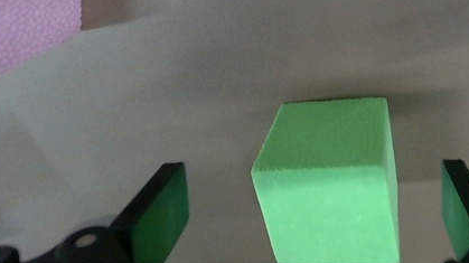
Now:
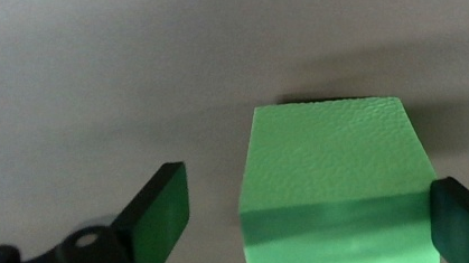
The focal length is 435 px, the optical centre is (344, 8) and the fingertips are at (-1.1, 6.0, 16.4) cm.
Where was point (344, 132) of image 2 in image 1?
[336, 123]
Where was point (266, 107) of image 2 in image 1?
[288, 105]
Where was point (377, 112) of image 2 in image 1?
[366, 108]
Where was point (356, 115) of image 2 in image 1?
[349, 111]
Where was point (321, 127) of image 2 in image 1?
[321, 119]
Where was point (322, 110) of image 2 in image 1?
[327, 107]
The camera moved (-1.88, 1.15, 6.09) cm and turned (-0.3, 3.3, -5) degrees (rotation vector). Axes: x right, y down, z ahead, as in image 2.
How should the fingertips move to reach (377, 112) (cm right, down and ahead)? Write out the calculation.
Match in image 1: (366, 108)
Lens distortion: small
Without the rotation = (366, 108) rotated by (0.3, -3.3, 5) degrees = (332, 106)
Shift in x = 332 - 377 = -45 px
Pixels from centre = 332 - 344 = -12 px
Depth = (focal length * move right - pixels from centre * move ahead) / shift = (435 * (-1.88) - (-12) * 6.09) / (-45) = (-817.8 - (-73.08)) / (-45) = -744.72 / (-45) = 16.5 cm
Right of the camera = (x - centre x) * depth / focal length = (377 - 344) * 16.5 / 435 = 1.3 cm
Down from the camera = (y - centre y) * depth / focal length = (112 - 8) * 16.5 / 435 = 3.9 cm
From the fingertips = (right, down, depth) - fingertips = (1.3, 3.9, 16.5) - (-1.1, 6.0, 16.4) = (2.4, -2.1, 0.1) cm
Between the fingers? no
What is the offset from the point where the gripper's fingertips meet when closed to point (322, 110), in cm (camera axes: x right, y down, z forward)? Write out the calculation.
Match in image 1: (327, 107)
Lens distortion: small
Without the rotation = (327, 107) rotated by (0.3, -3.3, 5) degrees = (293, 102)
Shift in x = 293 - 322 = -29 px
Pixels from centre = 293 - 344 = -51 px
Depth = (focal length * move right - pixels from centre * move ahead) / shift = (435 * (-1.88) - (-51) * 6.09) / (-29) = (-817.8 - (-310.59)) / (-29) = -507.21 / (-29) = 17.5 cm
Right of the camera = (x - centre x) * depth / focal length = (322 - 344) * 17.5 / 435 = -0.9 cm
Down from the camera = (y - centre y) * depth / focal length = (110 - 8) * 17.5 / 435 = 4.1 cm
From the fingertips = (right, down, depth) - fingertips = (-0.9, 4.1, 17.5) - (-1.1, 6.0, 16.4) = (0.2, -1.9, 1.1) cm
Between the fingers? maybe
